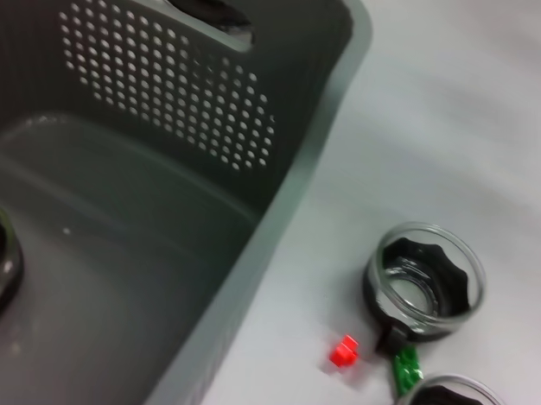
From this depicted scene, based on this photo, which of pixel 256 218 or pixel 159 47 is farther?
pixel 256 218

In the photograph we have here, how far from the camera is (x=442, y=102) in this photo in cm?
53.7

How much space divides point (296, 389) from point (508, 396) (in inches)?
5.75

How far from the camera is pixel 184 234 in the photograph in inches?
15.31

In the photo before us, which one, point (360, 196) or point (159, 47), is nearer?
point (159, 47)

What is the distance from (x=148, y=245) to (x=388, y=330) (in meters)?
0.177

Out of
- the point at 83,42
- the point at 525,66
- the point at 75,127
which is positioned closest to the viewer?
the point at 83,42

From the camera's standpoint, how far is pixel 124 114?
1.344 feet

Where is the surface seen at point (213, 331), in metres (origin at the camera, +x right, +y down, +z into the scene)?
(-0.020, 0.046, 0.186)

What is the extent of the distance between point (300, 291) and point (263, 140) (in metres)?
0.112

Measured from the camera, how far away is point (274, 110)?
1.104 feet

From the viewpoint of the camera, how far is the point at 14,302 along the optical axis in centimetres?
33.6

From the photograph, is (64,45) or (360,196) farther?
(360,196)

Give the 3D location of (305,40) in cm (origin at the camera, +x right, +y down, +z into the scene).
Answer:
(1.9, -9.0, 29.3)

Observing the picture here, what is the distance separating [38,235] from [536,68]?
1.786ft

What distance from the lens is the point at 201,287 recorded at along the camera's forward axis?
367 millimetres

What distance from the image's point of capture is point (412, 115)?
0.517 meters

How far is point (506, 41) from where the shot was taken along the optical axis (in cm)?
62.6

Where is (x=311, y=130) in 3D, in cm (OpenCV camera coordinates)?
(1.8, -3.2, 23.3)

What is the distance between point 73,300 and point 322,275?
0.174 m

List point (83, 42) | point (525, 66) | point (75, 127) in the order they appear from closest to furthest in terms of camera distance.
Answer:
1. point (83, 42)
2. point (75, 127)
3. point (525, 66)

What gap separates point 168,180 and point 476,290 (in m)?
0.239

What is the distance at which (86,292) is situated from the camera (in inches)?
13.76
